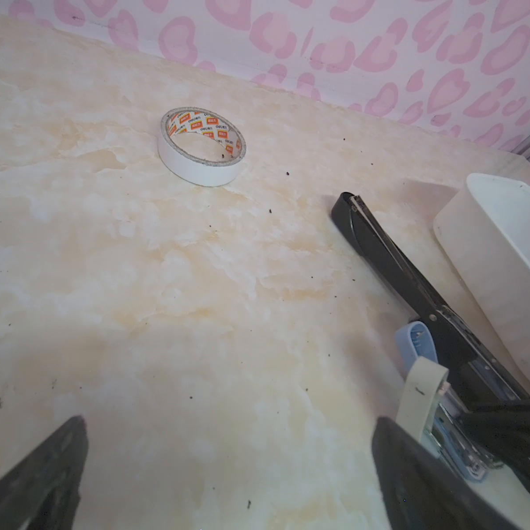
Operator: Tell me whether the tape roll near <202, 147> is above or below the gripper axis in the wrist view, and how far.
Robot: Up by 4.8 cm.
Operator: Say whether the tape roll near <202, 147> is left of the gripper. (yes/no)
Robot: Yes.
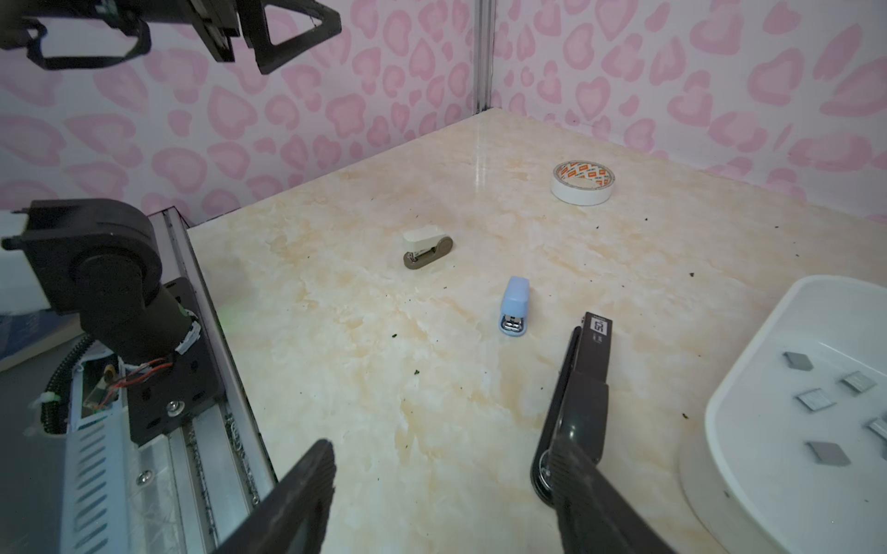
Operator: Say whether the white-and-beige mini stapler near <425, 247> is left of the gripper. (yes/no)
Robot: Yes.
